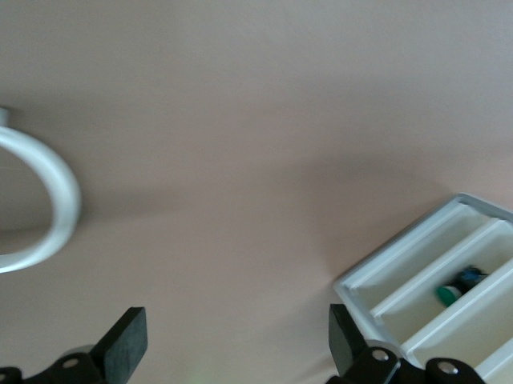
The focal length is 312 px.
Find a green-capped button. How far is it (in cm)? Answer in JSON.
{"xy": [449, 293], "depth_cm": 48.1}
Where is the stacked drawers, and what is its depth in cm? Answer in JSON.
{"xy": [417, 292], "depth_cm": 48.1}
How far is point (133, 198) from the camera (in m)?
0.362
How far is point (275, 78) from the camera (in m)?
0.356
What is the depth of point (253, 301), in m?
0.494
